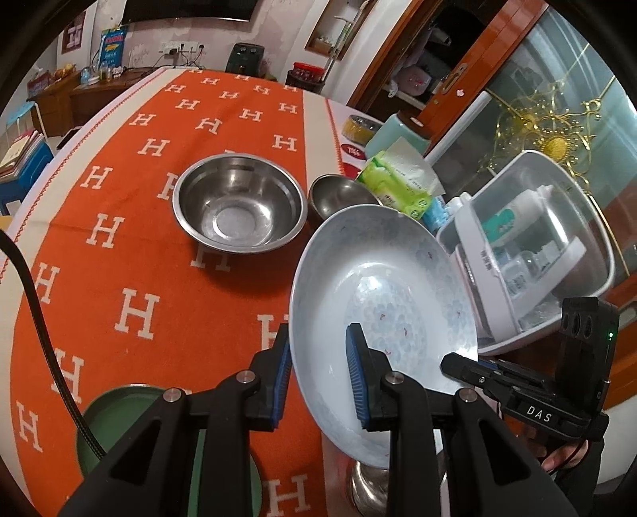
the worktop at (120, 246) depth: 211 millimetres
the smaller steel bowl at (339, 195) vs the green tissue pack at (398, 183) nearer: the smaller steel bowl
the large steel bowl at (239, 206) depth (from camera): 296 millimetres
pixel (175, 204) vs pixel (373, 286) nearer: pixel (373, 286)
